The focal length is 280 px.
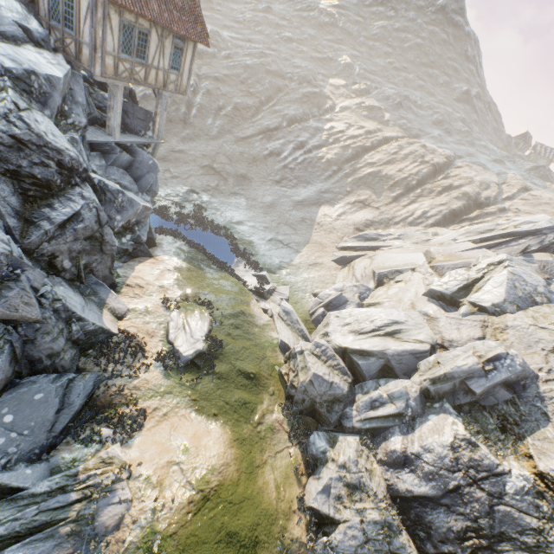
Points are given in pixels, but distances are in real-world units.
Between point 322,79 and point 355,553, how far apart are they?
6494cm

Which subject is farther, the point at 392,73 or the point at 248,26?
the point at 392,73

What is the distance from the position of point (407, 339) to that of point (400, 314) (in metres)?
2.00

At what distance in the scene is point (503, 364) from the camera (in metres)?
11.5

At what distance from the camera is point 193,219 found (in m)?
25.6

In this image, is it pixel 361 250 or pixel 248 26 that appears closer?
pixel 361 250

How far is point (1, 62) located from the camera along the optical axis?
8.75 m

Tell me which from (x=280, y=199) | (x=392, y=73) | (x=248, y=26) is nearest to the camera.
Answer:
(x=280, y=199)

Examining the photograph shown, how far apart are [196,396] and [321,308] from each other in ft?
37.5

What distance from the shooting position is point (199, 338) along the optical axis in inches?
524

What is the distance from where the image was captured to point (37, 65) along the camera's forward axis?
10383 millimetres

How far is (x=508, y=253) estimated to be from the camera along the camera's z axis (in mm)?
19719

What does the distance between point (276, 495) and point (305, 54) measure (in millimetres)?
72220

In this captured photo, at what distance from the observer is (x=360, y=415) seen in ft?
42.2

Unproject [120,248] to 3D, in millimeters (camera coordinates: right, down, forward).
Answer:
(-8646, -1605, 15328)

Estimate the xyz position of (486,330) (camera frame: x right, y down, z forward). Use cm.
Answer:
(1086, 277, 1439)

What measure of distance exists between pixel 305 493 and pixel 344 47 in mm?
85912

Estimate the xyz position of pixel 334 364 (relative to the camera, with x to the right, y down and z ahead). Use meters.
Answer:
(2.94, 4.48, 14.13)

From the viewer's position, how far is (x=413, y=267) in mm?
21844

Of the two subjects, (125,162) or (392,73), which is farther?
(392,73)

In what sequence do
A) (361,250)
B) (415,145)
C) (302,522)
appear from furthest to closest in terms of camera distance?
(415,145) > (361,250) > (302,522)

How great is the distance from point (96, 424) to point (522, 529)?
13.8 metres

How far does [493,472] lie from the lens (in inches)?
377
